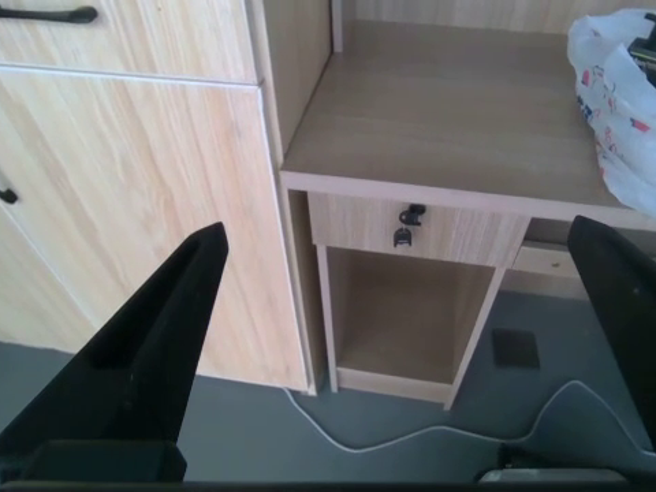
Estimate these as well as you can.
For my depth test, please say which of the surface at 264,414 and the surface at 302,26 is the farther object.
the surface at 264,414
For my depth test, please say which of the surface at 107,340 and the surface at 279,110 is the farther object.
the surface at 279,110
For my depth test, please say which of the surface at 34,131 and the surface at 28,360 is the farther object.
the surface at 28,360
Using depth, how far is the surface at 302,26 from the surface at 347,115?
12.7 centimetres
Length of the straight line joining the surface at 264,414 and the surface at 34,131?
74.4 centimetres
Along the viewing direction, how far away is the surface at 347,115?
63.1 centimetres
